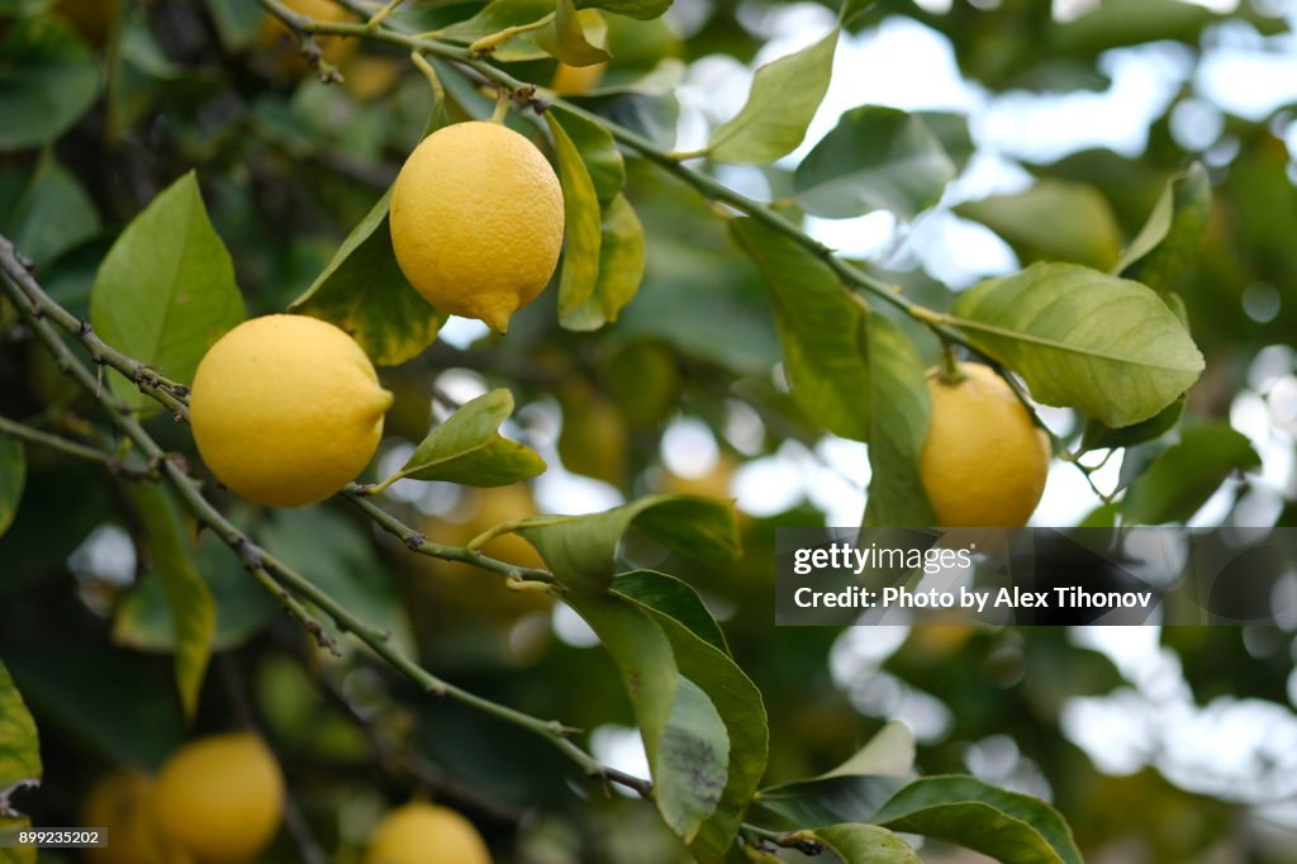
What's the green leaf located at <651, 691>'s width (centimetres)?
4.2 centimetres.
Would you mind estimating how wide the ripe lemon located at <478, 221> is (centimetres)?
6.3 centimetres.
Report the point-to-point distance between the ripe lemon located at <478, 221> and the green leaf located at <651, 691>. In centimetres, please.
18.3 centimetres.
